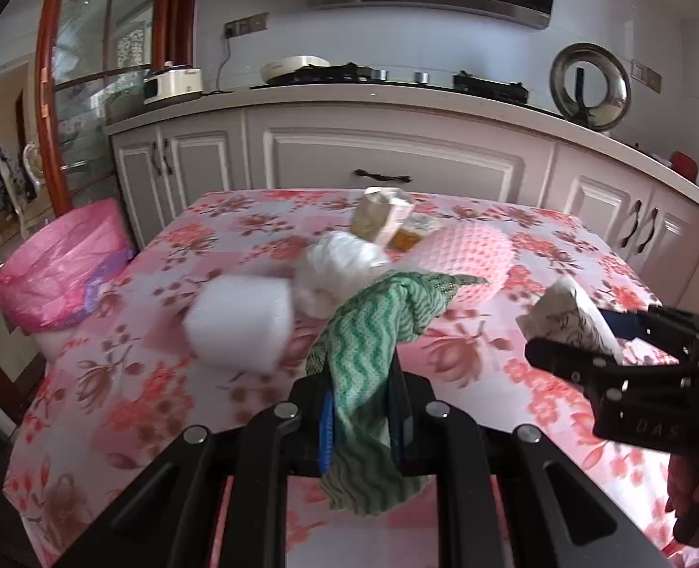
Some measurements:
**Which is nearer to the camera, would you say: the spot at (x=592, y=447) or the spot at (x=546, y=261)?
[A] the spot at (x=592, y=447)
[B] the spot at (x=546, y=261)**
A

**Which is nearer to the camera, would you say: the spot at (x=422, y=509) or the spot at (x=209, y=264)?
[A] the spot at (x=422, y=509)
[B] the spot at (x=209, y=264)**
A

**Which is nearer to the camera, would you say: the spot at (x=333, y=302) or the spot at (x=398, y=247)?
[A] the spot at (x=398, y=247)
[B] the spot at (x=333, y=302)**
B

**What's the distance from my viewpoint to the spot at (x=159, y=327)?
[A] 252 mm
[B] 1554 mm
[C] 847 mm
[D] 462 mm**
A

**Not the pixel distance, the real one: how far is the spot at (x=398, y=247) from the spot at (x=546, y=261)?
[A] 220 mm
[B] 126 mm
[C] 73 mm**
A

